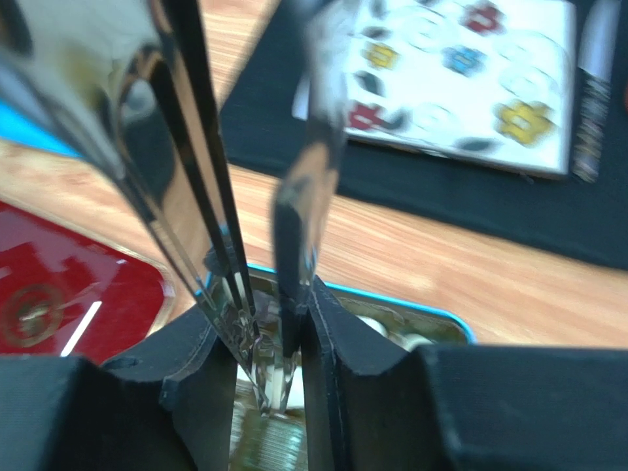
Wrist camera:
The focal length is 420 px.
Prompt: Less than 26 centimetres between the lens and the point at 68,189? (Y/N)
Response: N

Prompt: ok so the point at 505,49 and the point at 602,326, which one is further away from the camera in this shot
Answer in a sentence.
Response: The more distant is the point at 505,49.

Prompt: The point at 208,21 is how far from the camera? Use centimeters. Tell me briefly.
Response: Maybe 47.2 centimetres.

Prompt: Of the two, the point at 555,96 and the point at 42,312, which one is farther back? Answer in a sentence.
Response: The point at 555,96 is farther.

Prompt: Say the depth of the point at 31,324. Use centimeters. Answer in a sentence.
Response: It's about 33.4 centimetres away.

